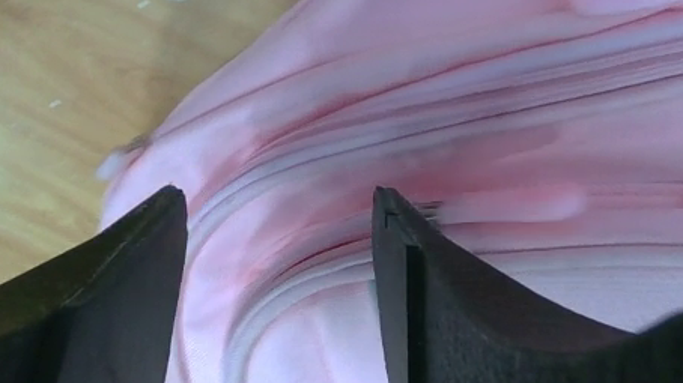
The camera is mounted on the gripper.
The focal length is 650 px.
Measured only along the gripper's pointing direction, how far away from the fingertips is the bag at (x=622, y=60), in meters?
That'd be 0.015 m.
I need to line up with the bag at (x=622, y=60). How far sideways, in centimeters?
Best guess: 7.3 cm to the right.
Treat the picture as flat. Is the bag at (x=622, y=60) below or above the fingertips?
In the picture, the bag at (x=622, y=60) is above the fingertips.
